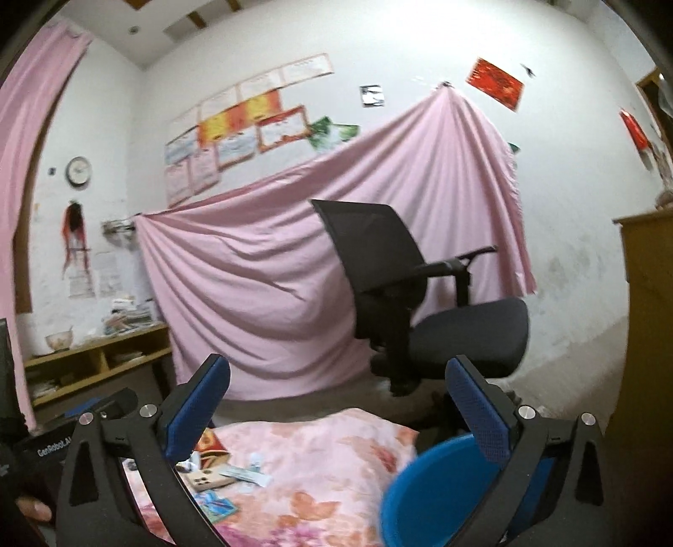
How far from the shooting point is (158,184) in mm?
1275

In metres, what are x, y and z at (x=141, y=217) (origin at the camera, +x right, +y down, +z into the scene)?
(-1.136, -0.373, 1.185)

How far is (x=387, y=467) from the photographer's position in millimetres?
277

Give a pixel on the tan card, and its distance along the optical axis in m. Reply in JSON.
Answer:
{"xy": [206, 480], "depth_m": 0.246}

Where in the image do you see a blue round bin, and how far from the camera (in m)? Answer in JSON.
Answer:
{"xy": [433, 492], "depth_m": 0.262}

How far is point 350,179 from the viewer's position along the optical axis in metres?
1.060

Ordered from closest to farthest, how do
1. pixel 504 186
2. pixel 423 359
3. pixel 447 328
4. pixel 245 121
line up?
pixel 423 359
pixel 447 328
pixel 504 186
pixel 245 121

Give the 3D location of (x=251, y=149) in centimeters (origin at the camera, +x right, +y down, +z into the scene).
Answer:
(-42.5, -67.7, 116.9)

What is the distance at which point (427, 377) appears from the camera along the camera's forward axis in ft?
1.725

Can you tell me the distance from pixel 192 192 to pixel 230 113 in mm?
513

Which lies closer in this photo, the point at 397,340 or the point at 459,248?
the point at 397,340

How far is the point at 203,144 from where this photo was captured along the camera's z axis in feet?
3.987

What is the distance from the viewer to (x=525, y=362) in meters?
1.006

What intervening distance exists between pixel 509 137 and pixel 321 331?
1368 millimetres

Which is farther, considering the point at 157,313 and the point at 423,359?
the point at 157,313

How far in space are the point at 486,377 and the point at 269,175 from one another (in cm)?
118.9

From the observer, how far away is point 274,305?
43.42 inches

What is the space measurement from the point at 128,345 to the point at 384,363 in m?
1.218

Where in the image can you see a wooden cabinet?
(648, 337)

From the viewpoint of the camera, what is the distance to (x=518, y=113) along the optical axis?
0.935 meters

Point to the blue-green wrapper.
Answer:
(219, 505)
